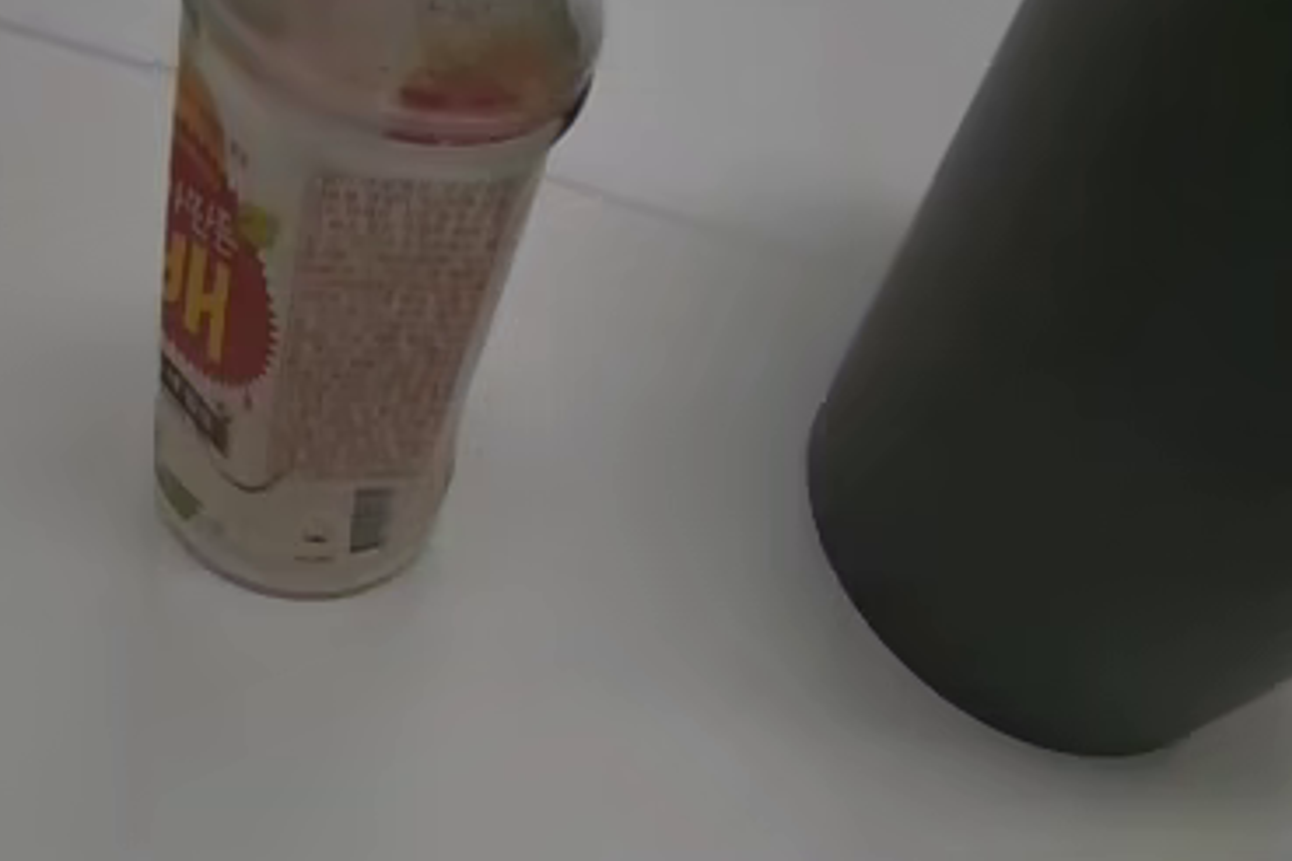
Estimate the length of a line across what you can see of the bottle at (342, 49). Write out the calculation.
Physical size: about 6.7 cm
Opposite edges: (178, 40), (598, 64)
Size in pixels = sqrt((598 - 178)^2 + (64 - 40)^2) = 421 px
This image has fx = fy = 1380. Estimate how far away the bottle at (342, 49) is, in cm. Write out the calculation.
Distance from the camera = focal length * physical size / size in pixels = 1380 * 6.7 / 421 = 22.0 cm
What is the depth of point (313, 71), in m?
0.208
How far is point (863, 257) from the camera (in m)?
0.470
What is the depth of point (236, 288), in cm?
25.0
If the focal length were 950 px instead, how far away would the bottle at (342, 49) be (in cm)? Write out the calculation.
Distance from the camera = focal length * physical size / size in pixels = 950 * 6.7 / 421 = 15.1 cm
